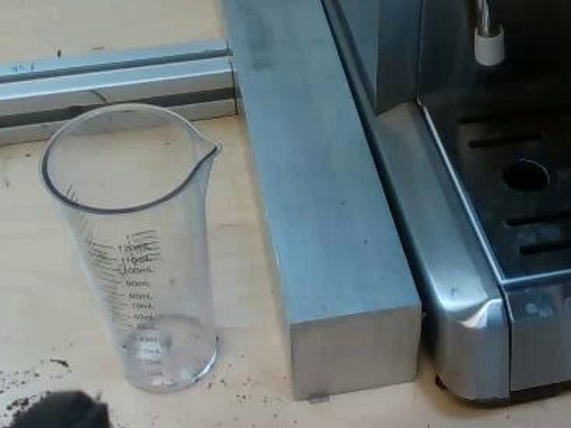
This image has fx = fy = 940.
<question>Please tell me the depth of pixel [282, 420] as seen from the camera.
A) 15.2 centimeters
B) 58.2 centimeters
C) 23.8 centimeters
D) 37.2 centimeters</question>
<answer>D</answer>
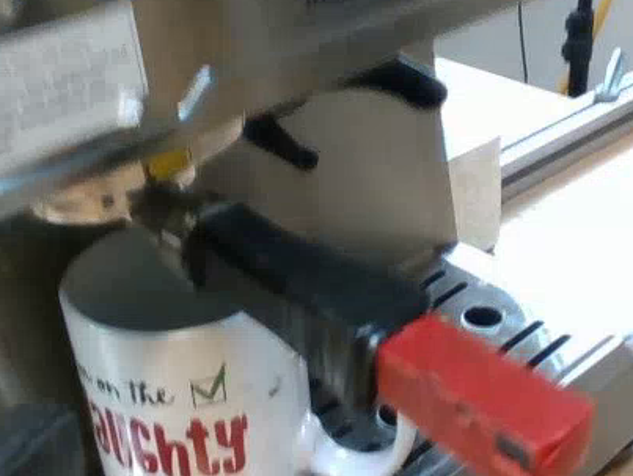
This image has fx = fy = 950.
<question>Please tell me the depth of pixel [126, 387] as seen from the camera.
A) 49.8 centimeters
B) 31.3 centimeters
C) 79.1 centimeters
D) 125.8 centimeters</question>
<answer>B</answer>
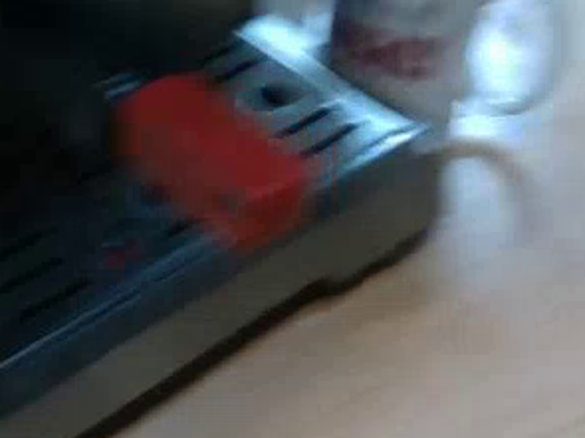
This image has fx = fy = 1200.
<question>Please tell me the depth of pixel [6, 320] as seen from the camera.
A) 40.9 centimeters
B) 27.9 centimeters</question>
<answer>A</answer>
